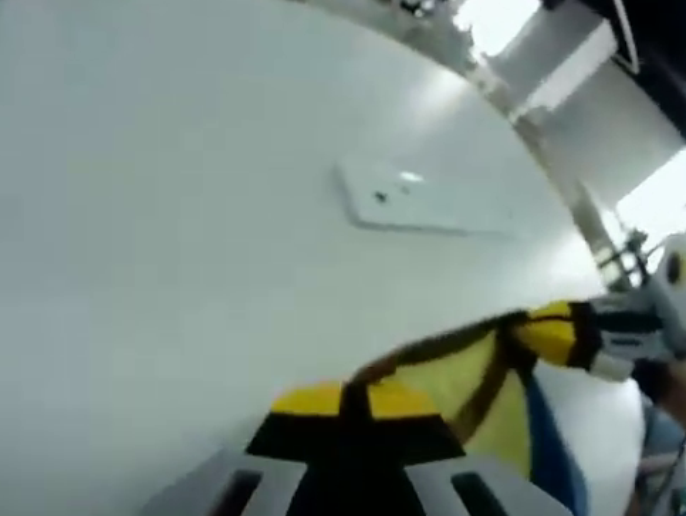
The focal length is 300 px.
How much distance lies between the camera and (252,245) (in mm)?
154

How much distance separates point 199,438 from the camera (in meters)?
0.096

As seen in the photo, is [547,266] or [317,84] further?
[547,266]

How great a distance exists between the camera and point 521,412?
0.582ft

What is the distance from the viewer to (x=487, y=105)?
73.3cm

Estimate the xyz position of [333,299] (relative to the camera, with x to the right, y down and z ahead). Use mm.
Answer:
(-5, 22, 162)

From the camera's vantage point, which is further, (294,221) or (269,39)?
(269,39)

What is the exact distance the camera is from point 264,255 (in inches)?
6.10

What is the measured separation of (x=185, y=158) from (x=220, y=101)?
0.235 ft

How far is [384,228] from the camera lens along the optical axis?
0.695 ft

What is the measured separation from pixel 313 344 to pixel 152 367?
3.01 inches

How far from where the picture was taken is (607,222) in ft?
5.357

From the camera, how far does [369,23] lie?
1.589 meters

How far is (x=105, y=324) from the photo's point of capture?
0.317ft

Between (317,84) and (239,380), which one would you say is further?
(317,84)

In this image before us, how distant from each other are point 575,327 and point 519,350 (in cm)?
5.0

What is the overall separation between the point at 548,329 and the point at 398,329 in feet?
0.353

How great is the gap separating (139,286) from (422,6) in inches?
97.91

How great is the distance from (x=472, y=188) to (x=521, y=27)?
4.834 m

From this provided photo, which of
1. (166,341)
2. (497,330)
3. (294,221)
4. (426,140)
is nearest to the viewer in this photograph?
(166,341)

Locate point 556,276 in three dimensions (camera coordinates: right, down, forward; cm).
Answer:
(30.4, 2.7, 35.5)

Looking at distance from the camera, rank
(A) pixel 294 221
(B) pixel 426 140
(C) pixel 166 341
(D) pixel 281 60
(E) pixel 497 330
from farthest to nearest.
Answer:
(B) pixel 426 140, (D) pixel 281 60, (E) pixel 497 330, (A) pixel 294 221, (C) pixel 166 341

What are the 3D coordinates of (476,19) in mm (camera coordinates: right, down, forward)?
(2176, -3956, 3483)
